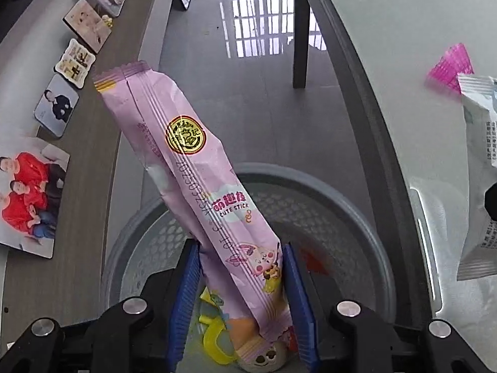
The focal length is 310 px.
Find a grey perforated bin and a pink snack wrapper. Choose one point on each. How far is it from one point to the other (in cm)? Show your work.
Grey perforated bin: at (160, 231), depth ≈ 30.8 cm
Pink snack wrapper: at (190, 186), depth ≈ 11.2 cm
Gap across the image ≈ 8.5 cm
Depth gap = 30.8 - 11.2 = 19.6 cm
Straight-line distance = √(gap across the image² + depth gap²) = √(8.5² + 19.6²) = 21.4 cm
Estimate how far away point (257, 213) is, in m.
0.115
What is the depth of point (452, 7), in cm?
40.1
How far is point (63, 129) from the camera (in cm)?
79.2
